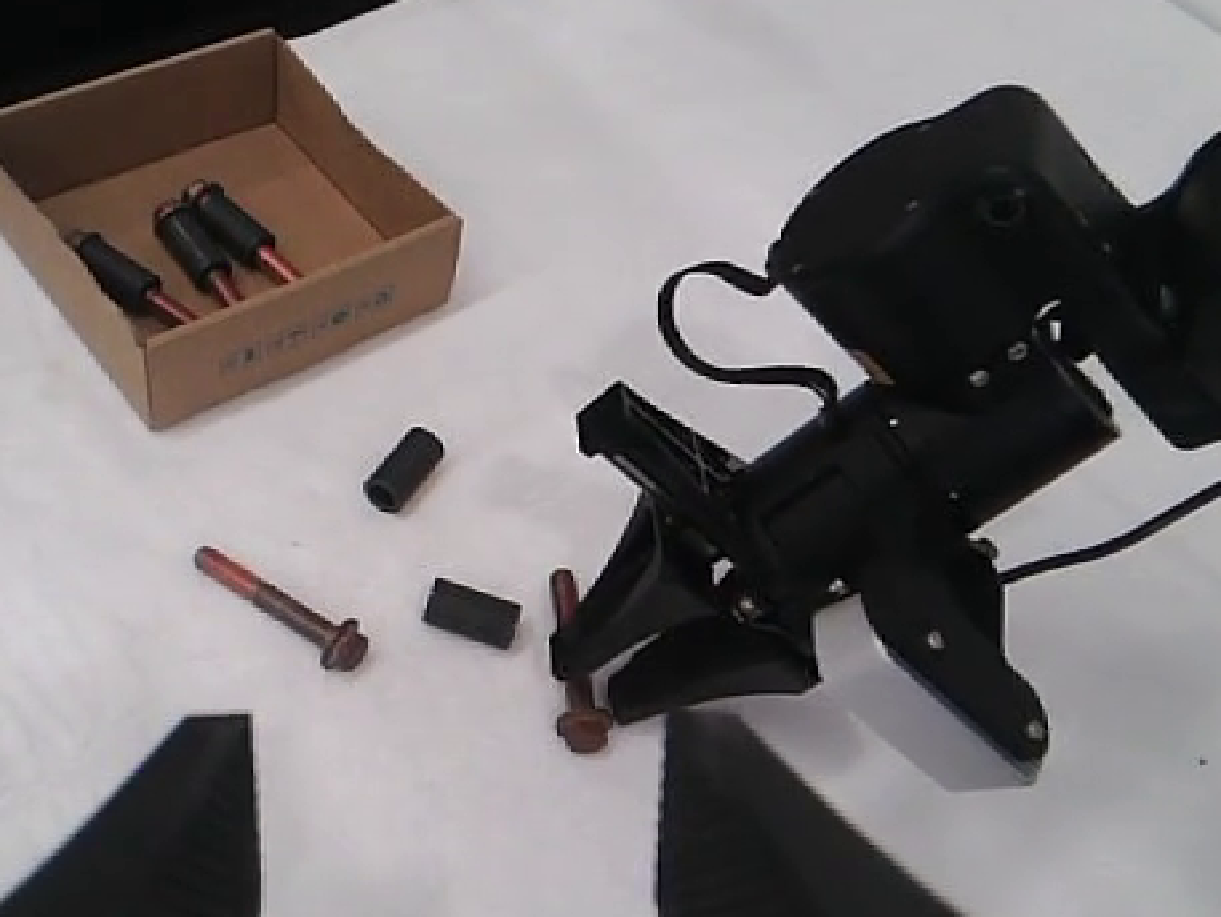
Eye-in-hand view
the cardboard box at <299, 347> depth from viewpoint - 0.55m
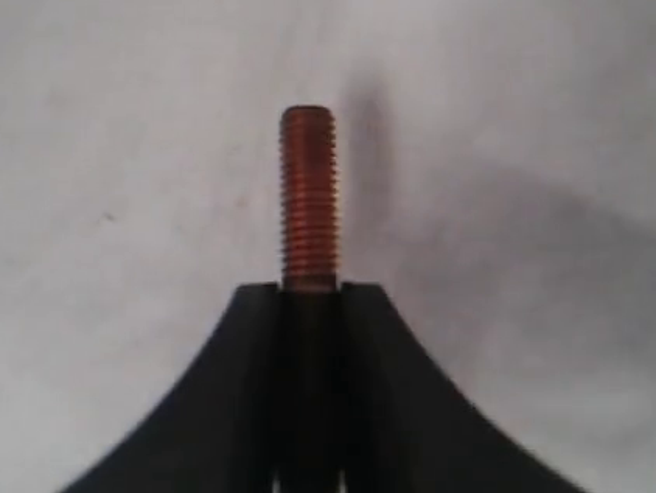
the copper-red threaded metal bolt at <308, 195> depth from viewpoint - 0.12m
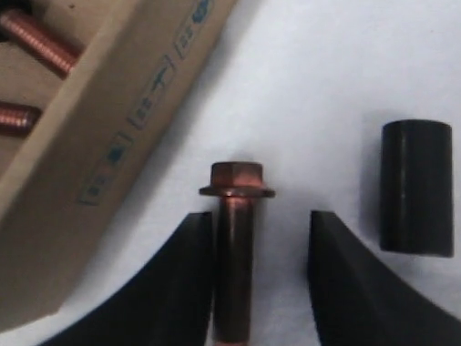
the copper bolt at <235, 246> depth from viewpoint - 0.11m
